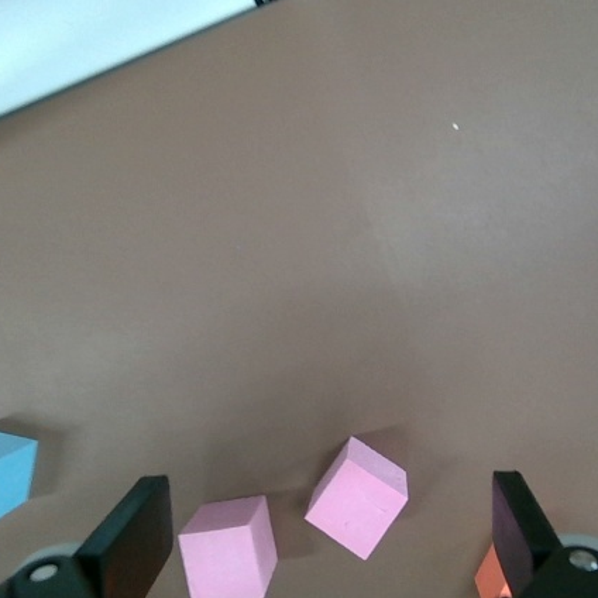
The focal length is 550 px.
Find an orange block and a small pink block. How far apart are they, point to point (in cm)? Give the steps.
Orange block: at (488, 578), depth ≈ 46.6 cm
Small pink block: at (360, 494), depth ≈ 43.6 cm
Difference in the image plane ≈ 13.9 cm
Depth difference = 46.6 - 43.6 = 3.0 cm
Straight-line distance = sqrt(difference in the image plane^2 + depth difference^2) = sqrt(13.9^2 + 3.0^2) = 14.2 cm
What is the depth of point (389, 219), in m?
0.484
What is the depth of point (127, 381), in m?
0.502
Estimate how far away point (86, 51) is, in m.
0.489
